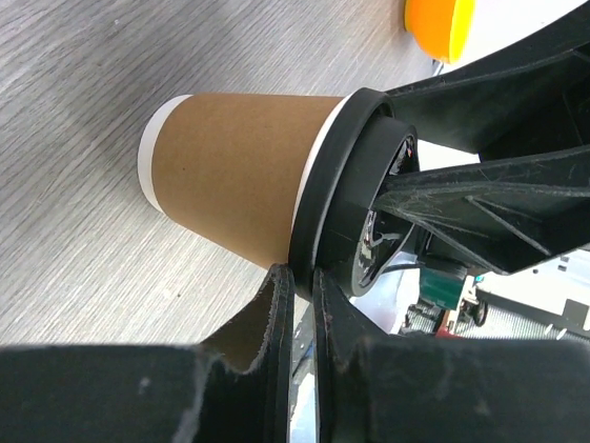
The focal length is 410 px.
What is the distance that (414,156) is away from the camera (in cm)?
15.5

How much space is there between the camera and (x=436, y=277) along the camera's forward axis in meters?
0.858

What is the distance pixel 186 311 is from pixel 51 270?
3.72 inches

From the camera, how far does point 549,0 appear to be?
1.668 feet

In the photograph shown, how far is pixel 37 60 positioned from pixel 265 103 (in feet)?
0.255

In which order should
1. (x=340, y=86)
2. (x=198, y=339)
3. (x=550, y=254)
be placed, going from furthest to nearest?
1. (x=340, y=86)
2. (x=198, y=339)
3. (x=550, y=254)

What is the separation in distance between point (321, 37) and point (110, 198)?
196mm

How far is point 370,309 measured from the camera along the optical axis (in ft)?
2.162

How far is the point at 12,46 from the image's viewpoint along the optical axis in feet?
0.429

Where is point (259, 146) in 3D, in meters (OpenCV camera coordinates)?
(-0.013, -0.026, 0.147)

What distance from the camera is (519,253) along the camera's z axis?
17.7 centimetres

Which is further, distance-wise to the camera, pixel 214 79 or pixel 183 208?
pixel 214 79

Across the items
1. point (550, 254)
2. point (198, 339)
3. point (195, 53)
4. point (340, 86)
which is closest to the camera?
point (550, 254)

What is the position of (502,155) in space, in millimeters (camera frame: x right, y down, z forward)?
(104, -33, 202)

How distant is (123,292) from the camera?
199 millimetres

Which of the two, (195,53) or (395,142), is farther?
(195,53)

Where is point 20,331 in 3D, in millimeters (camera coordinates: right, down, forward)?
(-104, 42, 159)

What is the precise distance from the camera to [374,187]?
0.133 metres

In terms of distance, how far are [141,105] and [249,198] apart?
72mm

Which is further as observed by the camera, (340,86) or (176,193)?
(340,86)

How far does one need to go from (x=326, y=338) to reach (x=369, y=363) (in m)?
0.047

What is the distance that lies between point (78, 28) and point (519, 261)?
0.645ft

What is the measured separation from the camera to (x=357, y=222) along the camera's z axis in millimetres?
132
